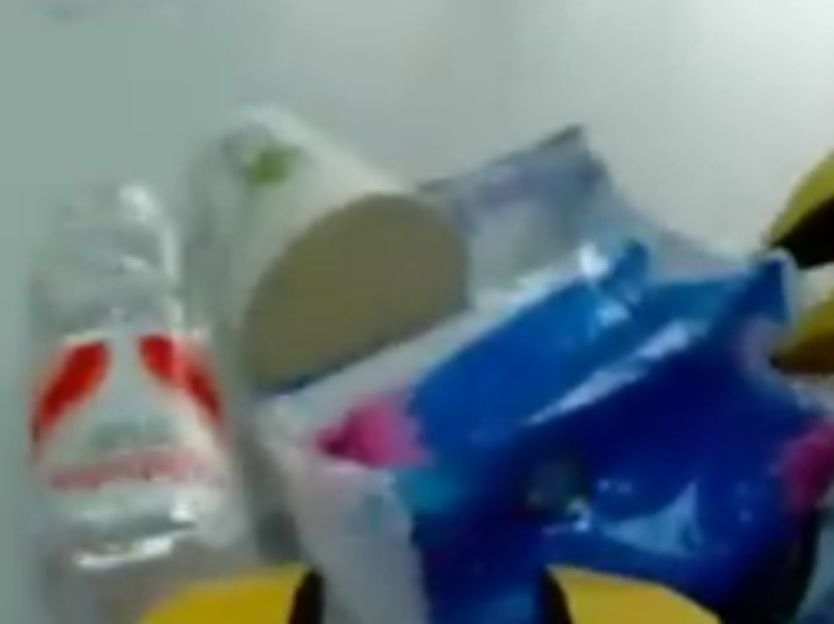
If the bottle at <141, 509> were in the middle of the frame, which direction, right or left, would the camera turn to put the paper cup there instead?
right
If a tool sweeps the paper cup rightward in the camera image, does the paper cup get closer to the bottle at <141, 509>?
no
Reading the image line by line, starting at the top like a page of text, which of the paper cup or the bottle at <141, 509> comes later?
the bottle
